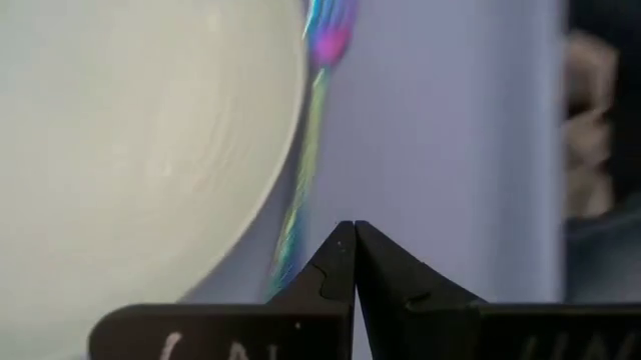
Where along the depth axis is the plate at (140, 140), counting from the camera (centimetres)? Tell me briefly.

16.1 cm from the camera.

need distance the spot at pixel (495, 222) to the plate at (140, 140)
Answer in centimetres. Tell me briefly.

Roughly 18.7 cm in a straight line.

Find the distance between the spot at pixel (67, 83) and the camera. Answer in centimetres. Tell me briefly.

It's roughly 16.2 cm from the lens.

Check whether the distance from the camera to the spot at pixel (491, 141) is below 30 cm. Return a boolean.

True

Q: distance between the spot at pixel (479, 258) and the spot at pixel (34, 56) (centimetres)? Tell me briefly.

roughly 25.2 cm

